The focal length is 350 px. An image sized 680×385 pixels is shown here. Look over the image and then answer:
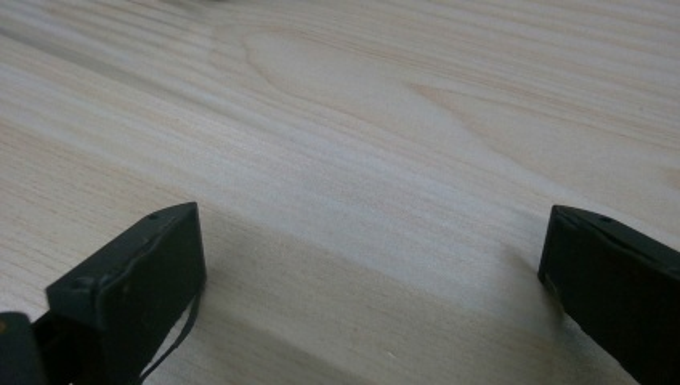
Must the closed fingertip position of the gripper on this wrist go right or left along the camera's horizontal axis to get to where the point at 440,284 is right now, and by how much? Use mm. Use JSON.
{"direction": "right", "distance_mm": 19}

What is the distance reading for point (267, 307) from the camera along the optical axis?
0.094 metres

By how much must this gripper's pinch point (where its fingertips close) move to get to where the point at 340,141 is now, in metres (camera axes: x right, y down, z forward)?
(-0.008, -0.024, 0.006)

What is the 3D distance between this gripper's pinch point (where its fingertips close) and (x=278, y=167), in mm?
32

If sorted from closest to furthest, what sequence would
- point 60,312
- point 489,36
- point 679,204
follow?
1. point 60,312
2. point 679,204
3. point 489,36

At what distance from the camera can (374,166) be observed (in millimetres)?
114

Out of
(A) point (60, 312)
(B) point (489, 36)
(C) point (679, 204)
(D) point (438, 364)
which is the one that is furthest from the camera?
(B) point (489, 36)

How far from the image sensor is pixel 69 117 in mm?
124

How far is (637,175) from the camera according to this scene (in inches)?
4.41

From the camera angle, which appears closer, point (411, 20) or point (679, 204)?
point (679, 204)

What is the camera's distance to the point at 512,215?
10.6 centimetres

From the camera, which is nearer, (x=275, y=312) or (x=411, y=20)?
(x=275, y=312)

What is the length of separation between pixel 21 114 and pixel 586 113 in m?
0.202

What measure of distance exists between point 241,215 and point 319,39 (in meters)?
0.081

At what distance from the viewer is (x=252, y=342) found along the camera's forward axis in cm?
9.0

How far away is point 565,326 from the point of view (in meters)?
0.091

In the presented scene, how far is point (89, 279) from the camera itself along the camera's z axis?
52 millimetres

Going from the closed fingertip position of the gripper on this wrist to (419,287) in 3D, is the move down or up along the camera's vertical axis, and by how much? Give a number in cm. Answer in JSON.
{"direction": "down", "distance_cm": 2.0}

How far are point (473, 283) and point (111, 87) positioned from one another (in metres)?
0.143

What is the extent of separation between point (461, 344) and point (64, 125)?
5.76 inches

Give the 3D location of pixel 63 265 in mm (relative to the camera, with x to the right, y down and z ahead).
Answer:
(-79, 21, 99)

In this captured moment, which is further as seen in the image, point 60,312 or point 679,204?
point 679,204

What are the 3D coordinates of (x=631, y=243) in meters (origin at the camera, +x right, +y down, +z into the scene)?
(0.054, 0.009, 0.064)

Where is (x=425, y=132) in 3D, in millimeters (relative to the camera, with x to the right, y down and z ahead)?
(30, -21, 120)

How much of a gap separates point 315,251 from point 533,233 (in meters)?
0.065

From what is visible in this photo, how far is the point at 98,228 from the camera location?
0.342ft

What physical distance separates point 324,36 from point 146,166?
8.4cm
